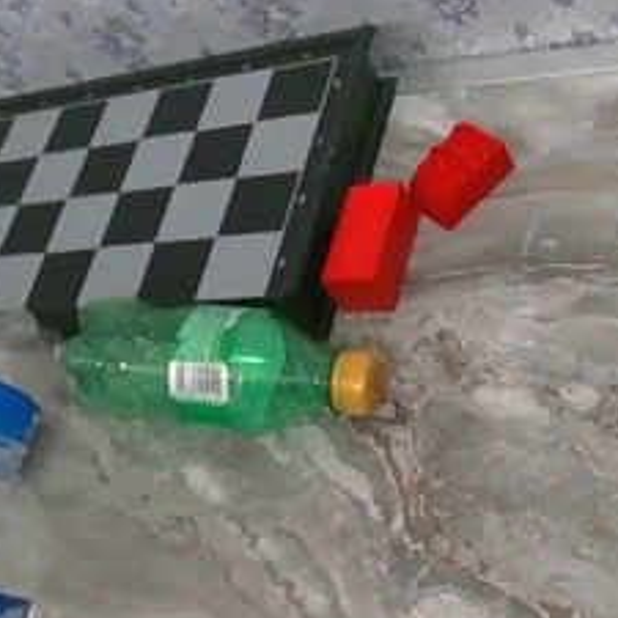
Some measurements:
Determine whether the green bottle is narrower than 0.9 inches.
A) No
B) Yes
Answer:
A)
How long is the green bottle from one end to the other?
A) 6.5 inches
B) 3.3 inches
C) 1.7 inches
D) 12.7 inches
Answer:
A)
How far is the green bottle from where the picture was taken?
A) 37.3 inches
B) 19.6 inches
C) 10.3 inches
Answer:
B)
